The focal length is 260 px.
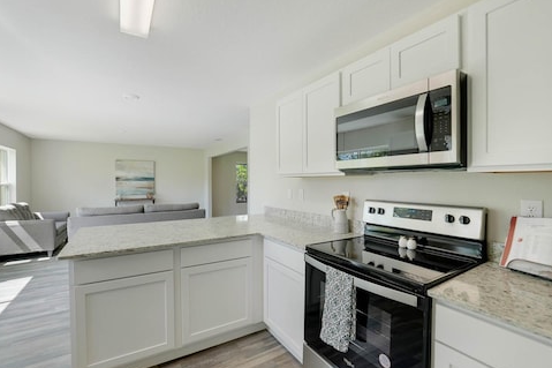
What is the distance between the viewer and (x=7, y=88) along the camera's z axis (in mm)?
3075

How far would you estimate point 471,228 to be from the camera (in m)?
1.37

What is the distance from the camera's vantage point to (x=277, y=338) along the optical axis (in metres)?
2.18

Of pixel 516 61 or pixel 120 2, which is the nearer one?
pixel 516 61

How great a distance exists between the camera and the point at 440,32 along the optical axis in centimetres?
135

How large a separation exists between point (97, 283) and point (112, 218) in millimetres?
3387

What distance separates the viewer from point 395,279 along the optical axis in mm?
1137

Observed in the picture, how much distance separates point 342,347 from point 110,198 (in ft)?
25.0

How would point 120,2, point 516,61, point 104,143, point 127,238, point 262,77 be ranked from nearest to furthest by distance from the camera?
point 516,61 < point 120,2 < point 127,238 < point 262,77 < point 104,143

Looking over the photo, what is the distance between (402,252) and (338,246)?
1.24ft

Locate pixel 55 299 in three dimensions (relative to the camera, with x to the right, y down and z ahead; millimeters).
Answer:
(-2409, 1268, 2985)

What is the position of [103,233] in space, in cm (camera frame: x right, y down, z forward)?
(-136, 39, 214)

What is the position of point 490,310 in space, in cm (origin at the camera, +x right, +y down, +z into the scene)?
(72, 42, 86)

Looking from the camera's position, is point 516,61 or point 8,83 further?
point 8,83

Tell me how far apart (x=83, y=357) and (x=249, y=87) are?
106 inches

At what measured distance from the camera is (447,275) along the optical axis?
1.15 meters

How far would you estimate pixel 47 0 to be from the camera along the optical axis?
1592 mm

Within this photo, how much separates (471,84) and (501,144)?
32 centimetres

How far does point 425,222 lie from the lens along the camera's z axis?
158cm

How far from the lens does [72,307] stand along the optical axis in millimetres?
1598

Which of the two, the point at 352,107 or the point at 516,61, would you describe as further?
the point at 352,107

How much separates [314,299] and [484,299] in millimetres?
907

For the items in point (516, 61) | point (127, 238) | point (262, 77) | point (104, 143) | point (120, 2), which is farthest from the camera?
point (104, 143)
